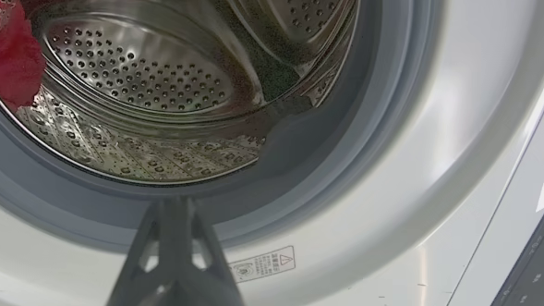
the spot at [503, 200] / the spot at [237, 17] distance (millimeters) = 442
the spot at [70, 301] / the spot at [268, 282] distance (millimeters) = 181
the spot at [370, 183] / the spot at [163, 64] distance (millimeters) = 449
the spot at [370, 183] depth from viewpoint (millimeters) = 360
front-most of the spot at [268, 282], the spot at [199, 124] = spot at [268, 282]
